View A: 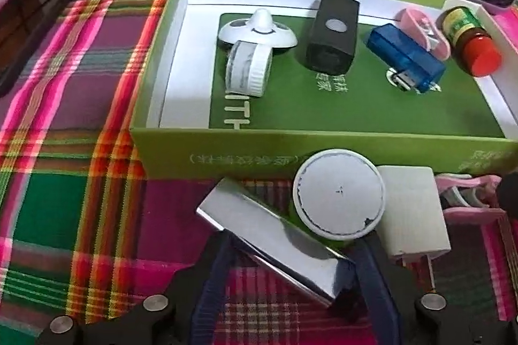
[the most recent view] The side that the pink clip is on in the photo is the right.
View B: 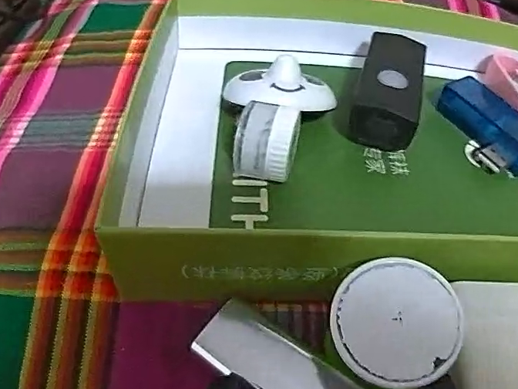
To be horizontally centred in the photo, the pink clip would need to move left.
